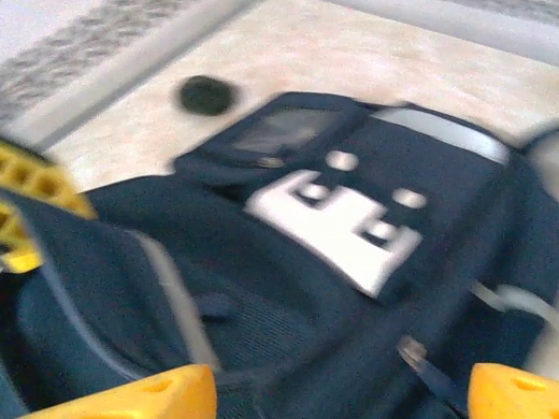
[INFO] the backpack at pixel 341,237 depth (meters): 0.274
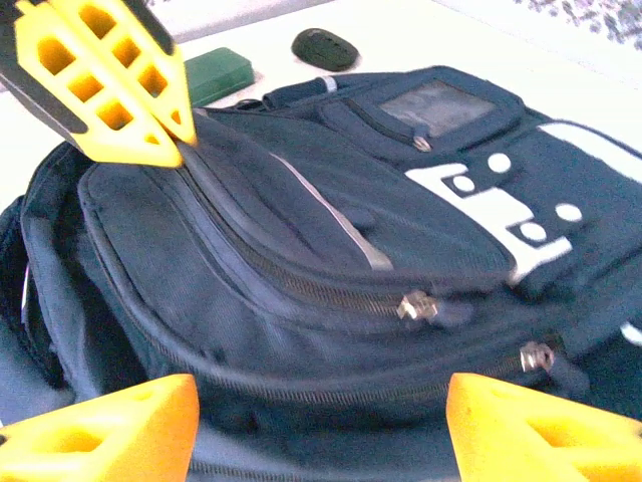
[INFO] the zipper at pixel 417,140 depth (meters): 0.315
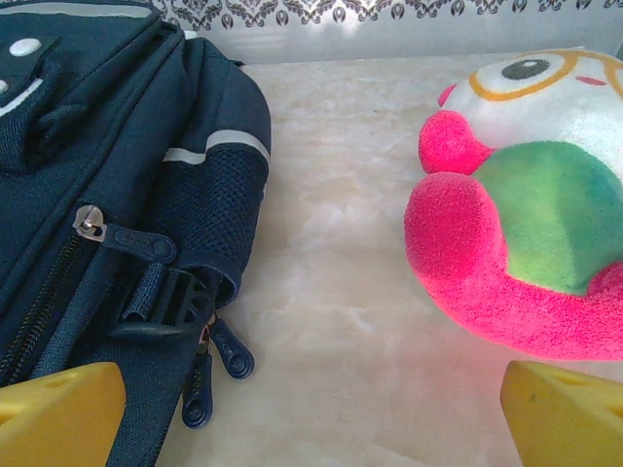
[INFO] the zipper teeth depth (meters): 0.129
